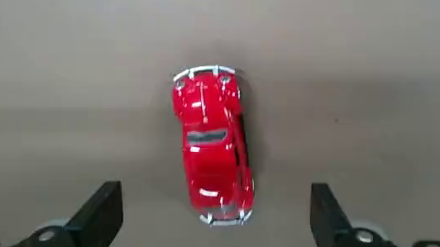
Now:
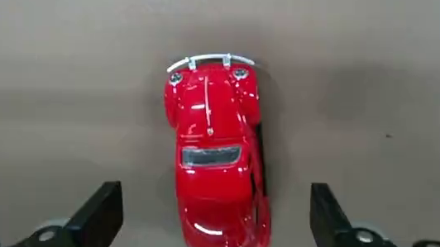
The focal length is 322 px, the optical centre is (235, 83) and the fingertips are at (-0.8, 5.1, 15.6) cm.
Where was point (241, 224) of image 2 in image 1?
[230, 185]
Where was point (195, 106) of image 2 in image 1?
[194, 103]
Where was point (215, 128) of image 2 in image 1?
[209, 118]
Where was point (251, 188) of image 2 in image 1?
[235, 160]
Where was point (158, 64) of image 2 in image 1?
[162, 76]
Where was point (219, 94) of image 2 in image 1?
[211, 95]
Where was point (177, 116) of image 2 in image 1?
[182, 112]
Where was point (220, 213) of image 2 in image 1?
[214, 177]
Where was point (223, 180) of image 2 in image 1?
[215, 153]
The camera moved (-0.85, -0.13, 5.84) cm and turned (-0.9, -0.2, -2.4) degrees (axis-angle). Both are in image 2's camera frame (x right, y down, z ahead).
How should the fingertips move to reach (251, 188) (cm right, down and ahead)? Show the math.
In image 1: (235, 160)
Lens distortion: small
Without the rotation = (235, 160) rotated by (0.9, 0.2, 2.4) degrees = (233, 155)
Shift in y = 155 - 188 = -33 px
Pixels from centre = 155 - 83 = 72 px
Depth = (focal length · move down - pixels from centre · move ahead) / shift = (322 · (-0.13) - 72 · 5.84) / (-33) = (-41.86 - 420.48) / (-33) = -462.34 / (-33) = 14.0 cm
Right of the camera = (x - centre x) · depth / focal length = (251 - 235) · 14.0 / 322 = 0.7 cm
Down from the camera = (y - centre y) · depth / focal length = (188 - 83) · 14.0 / 322 = 4.6 cm
From the fingertips = (right, down, depth) - fingertips = (0.7, 4.6, 14.0) - (-0.8, 5.1, 15.6) = (1.5, -0.5, -1.6) cm
Is that point where the fingertips would close? yes
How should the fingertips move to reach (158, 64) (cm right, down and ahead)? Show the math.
In image 1: (162, 76)
Lens distortion: small
Without the rotation = (162, 76) rotated by (0.9, 0.2, 2.4) degrees = (164, 68)
Shift in x = 164 - 158 = 6 px, too small to triangulate
Estimated depth ≈ 17.0 cm
Right of the camera = (x - centre x) · depth / focal length = (158 - 235) · 17.0 / 322 = -4.1 cm
Down from the camera = (y - centre y) · depth / focal length = (64 - 83) · 17.0 / 322 = -1.0 cm
From the fingertips = (right, down, depth) - fingertips = (-4.1, -1.0, 17.0) - (-0.8, 5.1, 15.6) = (-3.3, -6.1, 1.4) cm
Is that point where the fingertips would close? no
